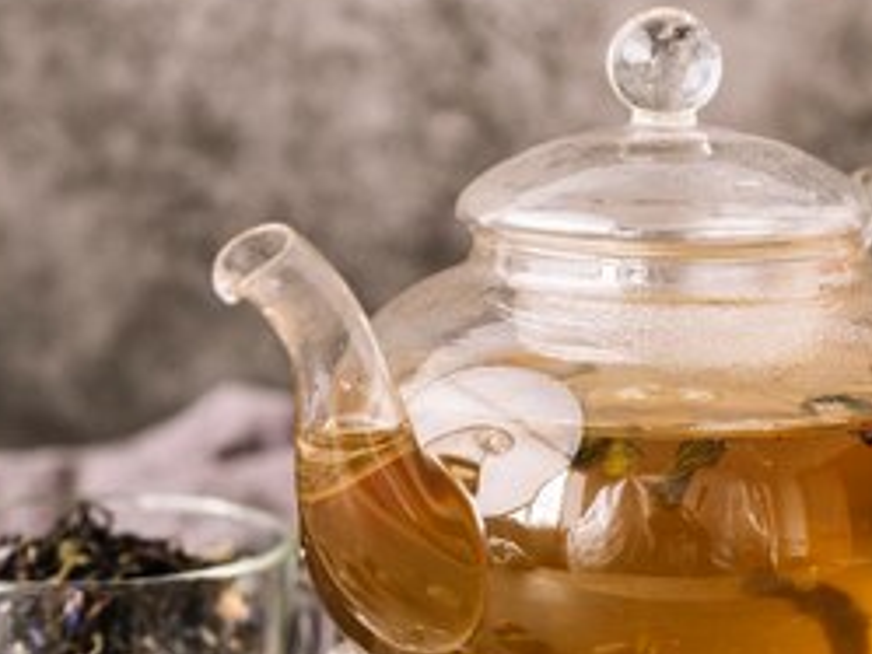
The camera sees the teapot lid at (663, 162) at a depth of 78.1 cm.
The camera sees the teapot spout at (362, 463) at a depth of 75.7 cm.
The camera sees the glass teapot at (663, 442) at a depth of 73.8 cm.
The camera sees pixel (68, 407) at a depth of 112.5 cm.
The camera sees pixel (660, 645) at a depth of 73.8 cm.
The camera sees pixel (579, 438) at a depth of 74.2 cm.
